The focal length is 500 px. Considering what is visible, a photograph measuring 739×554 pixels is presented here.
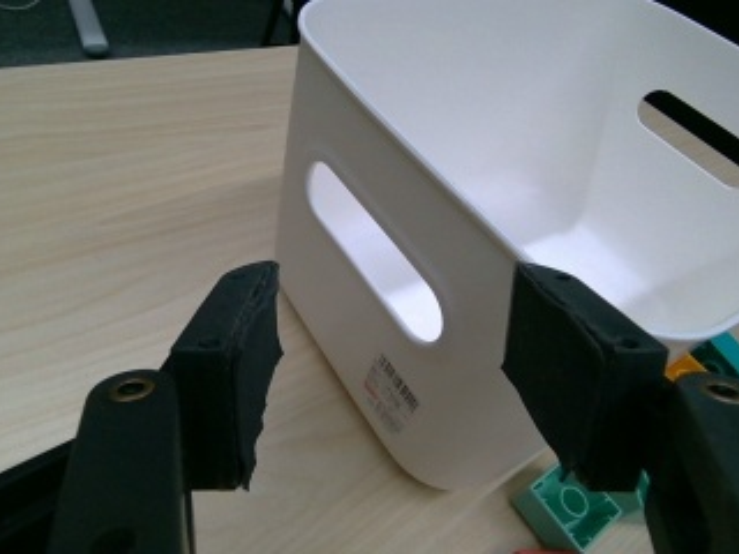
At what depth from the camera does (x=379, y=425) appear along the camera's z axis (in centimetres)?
22.3

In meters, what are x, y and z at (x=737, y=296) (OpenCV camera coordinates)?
(0.204, 0.011, 0.284)

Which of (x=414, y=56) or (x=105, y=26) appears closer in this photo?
(x=414, y=56)

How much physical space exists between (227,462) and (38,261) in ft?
0.794

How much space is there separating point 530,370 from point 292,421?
0.168 meters

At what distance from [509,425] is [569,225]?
0.826 feet

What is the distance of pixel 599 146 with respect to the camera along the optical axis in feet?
1.173

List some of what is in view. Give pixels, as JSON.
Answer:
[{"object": "white plastic tub", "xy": [506, 218]}]

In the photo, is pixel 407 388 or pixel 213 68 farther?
pixel 213 68

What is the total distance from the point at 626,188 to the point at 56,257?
36.1 centimetres

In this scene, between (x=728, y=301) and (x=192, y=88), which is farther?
(x=192, y=88)

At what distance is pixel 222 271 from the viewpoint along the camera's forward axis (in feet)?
0.935

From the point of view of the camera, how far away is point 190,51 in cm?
160.4

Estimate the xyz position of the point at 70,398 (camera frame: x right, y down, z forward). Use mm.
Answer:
(-134, 54, 219)

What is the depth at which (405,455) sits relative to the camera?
217 millimetres

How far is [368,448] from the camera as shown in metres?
0.239

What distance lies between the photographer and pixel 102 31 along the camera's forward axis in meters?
1.509

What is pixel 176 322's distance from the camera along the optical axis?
257mm
